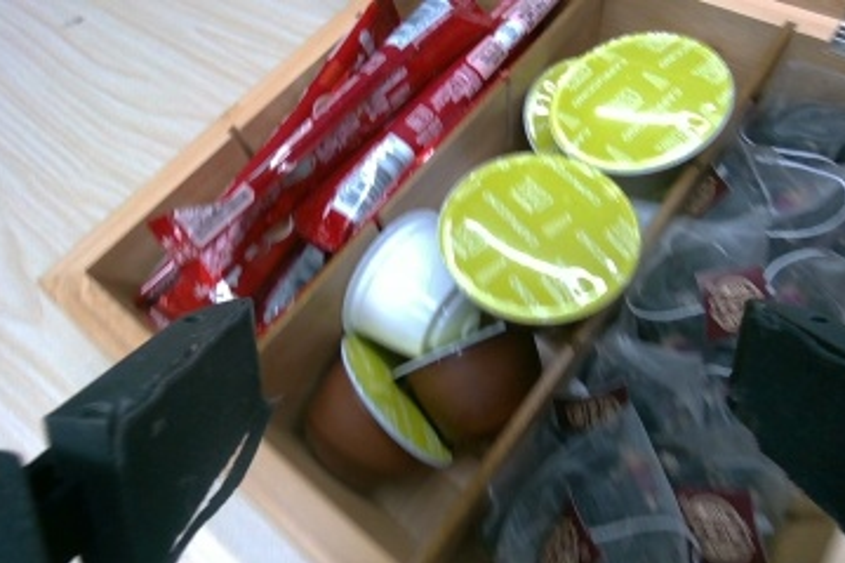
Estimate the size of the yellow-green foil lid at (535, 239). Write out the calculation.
Physical size ≈ 5.1 cm
Edge pixels: (441, 239), (639, 239)
Apparent size = 639 − 441 = 198 px
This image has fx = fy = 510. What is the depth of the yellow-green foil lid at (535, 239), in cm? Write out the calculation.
Depth = focal length × physical size ÷ apparent size = 510 × 5.1 ÷ 198 = 13.1 cm
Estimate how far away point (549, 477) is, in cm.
14.2
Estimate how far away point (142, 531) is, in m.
0.060
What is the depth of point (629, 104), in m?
0.155
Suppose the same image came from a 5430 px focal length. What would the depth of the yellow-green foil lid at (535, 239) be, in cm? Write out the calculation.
Depth = focal length × physical size ÷ apparent size = 5430 × 5.1 ÷ 198 = 139.9 cm
